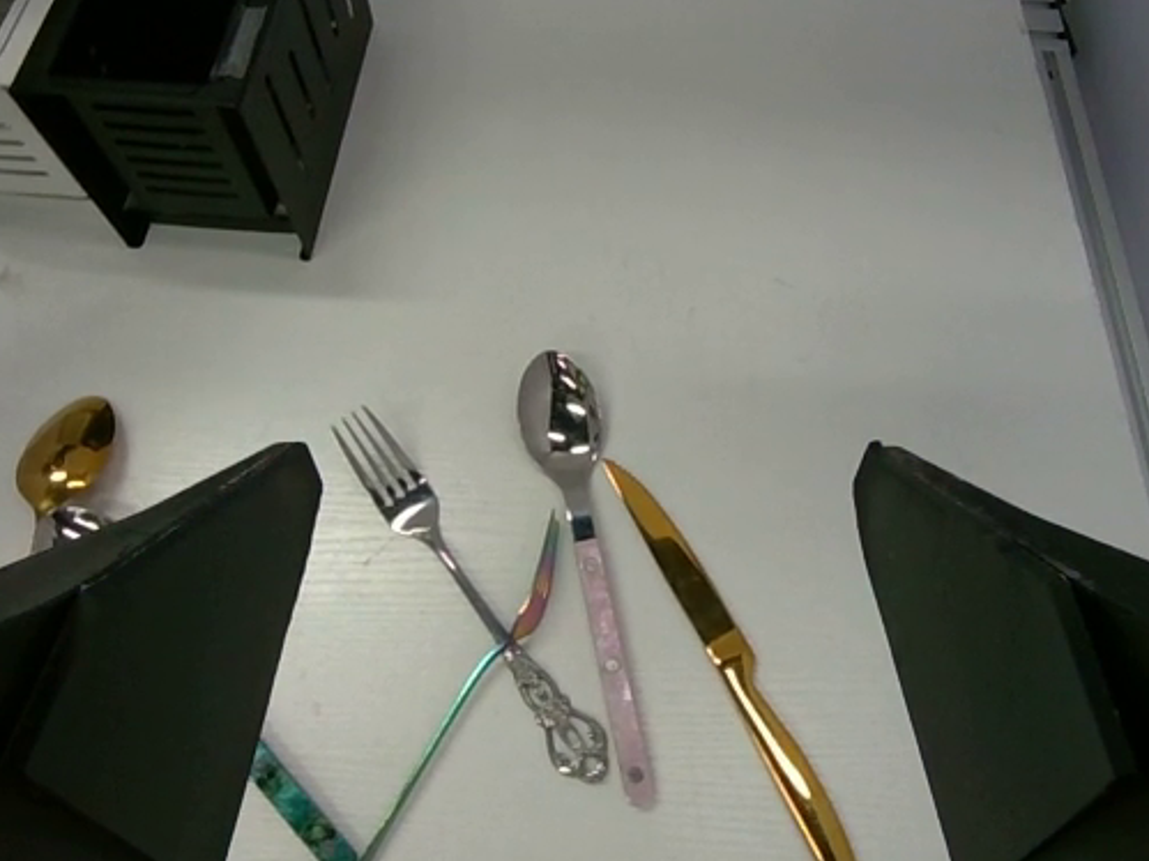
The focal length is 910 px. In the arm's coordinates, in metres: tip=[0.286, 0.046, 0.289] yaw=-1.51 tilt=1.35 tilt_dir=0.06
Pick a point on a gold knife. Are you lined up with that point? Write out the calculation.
Gold knife: at (733, 673)
Where the gripper would land, going straight down: (580, 692)
Offset right in the picture: about 0.070 m
Offset up in the picture: about 0.008 m
Picture right, in the arm's axes = (cos(yaw), sin(yaw)) = (cos(-1.51), sin(-1.51)) = (0.061, -0.998)
Picture up, in the arm's axes = (-sin(yaw), cos(yaw)) = (0.998, 0.061)
Move = offset right * picture right + offset up * picture up = 0.070 * (0.061, -0.998) + 0.008 * (0.998, 0.061) = (0.012, -0.069) m
Goal = tip + move = (0.286, 0.046) + (0.012, -0.069) = (0.298, -0.023) m
Length of the move = sqrt(0.012^2 + (-0.069)^2) = 0.070 m
Lined up (within 0.02 m)? 0.070 >= 0.02, so no
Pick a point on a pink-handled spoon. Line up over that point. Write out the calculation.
Pink-handled spoon: at (583, 549)
Where the gripper would land, going straight down: (580, 692)
Offset right in the picture: about 0.002 m
Offset up in the picture: about 0.064 m
Picture right, in the arm's axes = (cos(yaw), sin(yaw)) = (cos(-1.51), sin(-1.51)) = (0.061, -0.998)
Picture up, in the arm's axes = (-sin(yaw), cos(yaw)) = (0.998, 0.061)
Move = offset right * picture right + offset up * picture up = 0.002 * (0.061, -0.998) + 0.064 * (0.998, 0.061) = (0.064, 0.002) m
Goal = tip + move = (0.286, 0.046) + (0.064, 0.002) = (0.350, 0.048) m
Length of the move = sqrt(0.064^2 + 0.002^2) = 0.064 m
Lined up before moving (within 0.02 m)? 0.064 >= 0.02, so no
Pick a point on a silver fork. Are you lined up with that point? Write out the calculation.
Silver fork: at (454, 583)
Where the gripper would land, going straight down: (580, 692)
Offset right in the picture: about -0.059 m
Offset up in the picture: about 0.049 m
Picture right, in the arm's axes = (cos(yaw), sin(yaw)) = (cos(-1.51), sin(-1.51)) = (0.061, -0.998)
Picture up, in the arm's axes = (-sin(yaw), cos(yaw)) = (0.998, 0.061)
Move = offset right * picture right + offset up * picture up = -0.059 * (0.061, -0.998) + 0.049 * (0.998, 0.061) = (0.045, 0.062) m
Goal = tip + move = (0.286, 0.046) + (0.045, 0.062) = (0.331, 0.108) m
Length of the move = sqrt(0.045^2 + 0.062^2) = 0.077 m
Lined up (within 0.02 m)? 0.077 >= 0.02, so no
